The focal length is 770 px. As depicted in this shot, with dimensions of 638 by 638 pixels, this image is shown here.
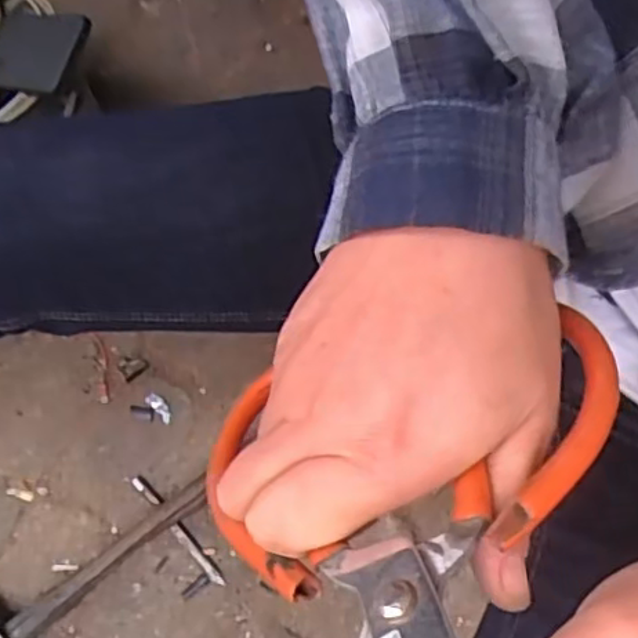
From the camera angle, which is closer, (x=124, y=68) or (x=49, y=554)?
(x=49, y=554)

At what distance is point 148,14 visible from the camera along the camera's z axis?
832 millimetres

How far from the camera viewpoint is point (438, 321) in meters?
0.221

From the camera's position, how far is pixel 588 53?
251 millimetres

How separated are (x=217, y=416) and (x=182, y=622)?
192 mm

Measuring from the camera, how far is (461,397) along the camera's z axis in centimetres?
21.7

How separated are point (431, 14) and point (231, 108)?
0.250 metres

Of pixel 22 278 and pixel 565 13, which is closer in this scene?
pixel 565 13

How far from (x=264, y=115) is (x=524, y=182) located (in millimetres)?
252

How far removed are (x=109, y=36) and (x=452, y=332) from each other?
2.370 feet

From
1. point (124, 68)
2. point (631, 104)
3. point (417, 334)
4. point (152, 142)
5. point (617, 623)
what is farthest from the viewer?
point (124, 68)

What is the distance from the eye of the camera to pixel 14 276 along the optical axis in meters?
0.434

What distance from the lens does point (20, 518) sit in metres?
0.720

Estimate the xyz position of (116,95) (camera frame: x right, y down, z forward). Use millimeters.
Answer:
(-208, -229, 810)

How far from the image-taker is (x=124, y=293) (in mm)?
453

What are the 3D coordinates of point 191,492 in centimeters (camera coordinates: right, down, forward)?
(-11.7, 15.9, 70.5)

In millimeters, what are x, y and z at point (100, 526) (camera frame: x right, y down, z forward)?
(-205, 195, 723)

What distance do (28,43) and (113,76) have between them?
153 millimetres

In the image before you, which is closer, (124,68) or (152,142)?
(152,142)

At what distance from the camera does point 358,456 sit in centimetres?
21.6

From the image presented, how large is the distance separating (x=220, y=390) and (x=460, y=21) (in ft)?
1.888

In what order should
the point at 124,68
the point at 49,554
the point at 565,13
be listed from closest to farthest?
1. the point at 565,13
2. the point at 49,554
3. the point at 124,68

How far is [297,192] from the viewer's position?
43.2 cm
